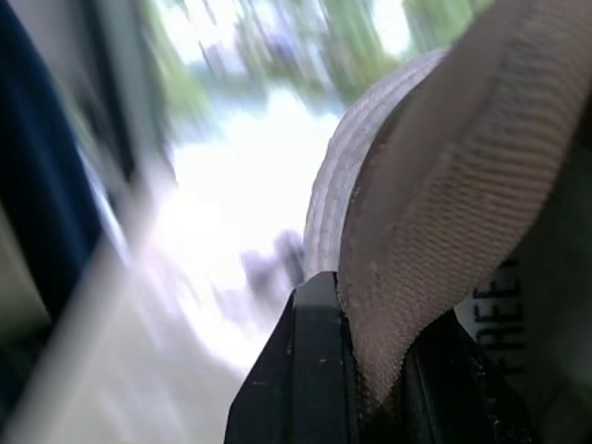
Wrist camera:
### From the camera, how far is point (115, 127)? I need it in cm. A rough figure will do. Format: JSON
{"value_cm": 81}

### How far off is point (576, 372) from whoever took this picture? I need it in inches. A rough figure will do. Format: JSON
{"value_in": 4}

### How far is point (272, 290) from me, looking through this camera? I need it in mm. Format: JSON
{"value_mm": 439}

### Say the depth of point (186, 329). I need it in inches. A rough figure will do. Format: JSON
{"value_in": 16}

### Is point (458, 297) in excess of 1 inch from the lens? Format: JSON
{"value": true}

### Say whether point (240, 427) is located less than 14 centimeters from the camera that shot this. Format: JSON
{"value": true}

